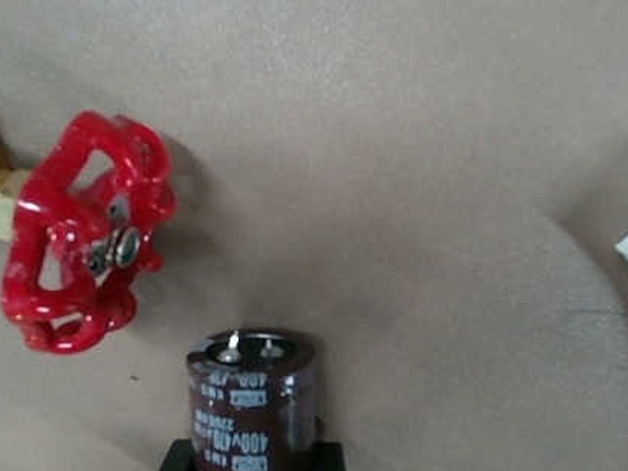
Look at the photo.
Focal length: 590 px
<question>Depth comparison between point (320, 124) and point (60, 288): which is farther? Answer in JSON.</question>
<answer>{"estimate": "point (320, 124)"}</answer>
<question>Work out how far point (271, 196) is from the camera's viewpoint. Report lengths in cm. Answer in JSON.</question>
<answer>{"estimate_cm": 14.6}</answer>
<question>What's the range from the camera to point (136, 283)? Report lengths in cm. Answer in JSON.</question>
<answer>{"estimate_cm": 15.2}</answer>
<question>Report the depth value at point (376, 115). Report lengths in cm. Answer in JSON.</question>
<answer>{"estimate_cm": 14.1}</answer>
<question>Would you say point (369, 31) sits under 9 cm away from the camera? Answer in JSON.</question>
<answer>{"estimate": false}</answer>
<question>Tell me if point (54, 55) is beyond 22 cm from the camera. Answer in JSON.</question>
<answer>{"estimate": false}</answer>
